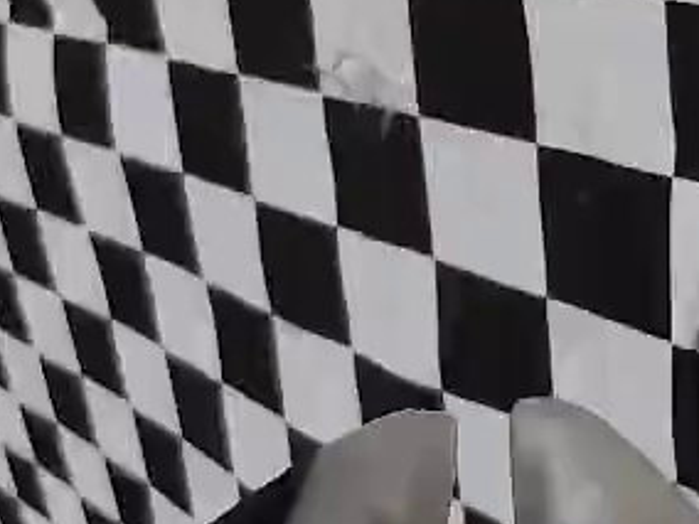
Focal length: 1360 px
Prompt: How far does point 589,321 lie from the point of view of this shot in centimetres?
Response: About 16.4 centimeters

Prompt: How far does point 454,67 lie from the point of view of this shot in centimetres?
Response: About 16.6 centimeters

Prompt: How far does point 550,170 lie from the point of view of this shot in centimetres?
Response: About 16.0 centimeters

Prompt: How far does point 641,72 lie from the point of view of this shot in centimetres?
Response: About 14.4 centimeters

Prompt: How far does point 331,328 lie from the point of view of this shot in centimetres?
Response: About 20.9 centimeters

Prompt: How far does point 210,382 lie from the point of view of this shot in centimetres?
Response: About 24.6 centimeters

